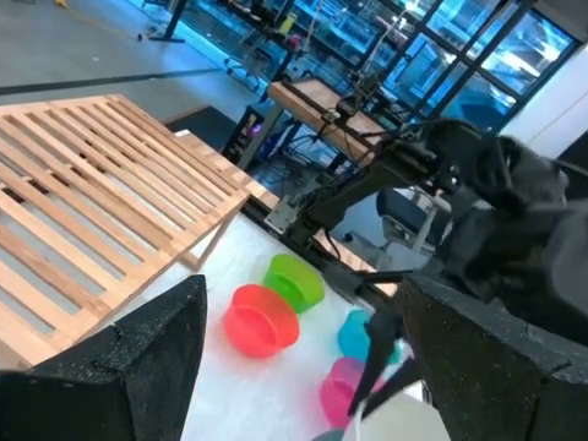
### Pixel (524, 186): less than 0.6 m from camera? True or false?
True.

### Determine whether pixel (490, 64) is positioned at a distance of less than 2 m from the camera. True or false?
False.

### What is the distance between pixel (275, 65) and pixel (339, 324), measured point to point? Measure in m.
4.45 m.

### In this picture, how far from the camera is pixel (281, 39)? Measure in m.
4.51 m.

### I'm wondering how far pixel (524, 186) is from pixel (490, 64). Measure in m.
4.78 m.

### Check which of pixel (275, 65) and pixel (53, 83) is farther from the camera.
Pixel (275, 65).

